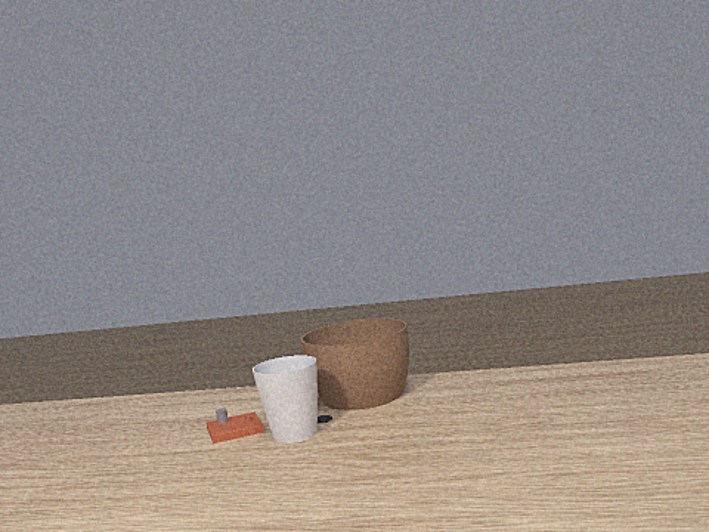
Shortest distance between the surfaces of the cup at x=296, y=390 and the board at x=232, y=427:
20 mm
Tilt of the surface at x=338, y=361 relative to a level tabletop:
87 deg
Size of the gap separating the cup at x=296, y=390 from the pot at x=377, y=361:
38 mm
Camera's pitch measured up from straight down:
81 deg
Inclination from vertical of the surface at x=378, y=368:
7 deg
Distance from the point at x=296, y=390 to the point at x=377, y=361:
138 mm
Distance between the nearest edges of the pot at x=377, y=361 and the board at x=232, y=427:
89 mm
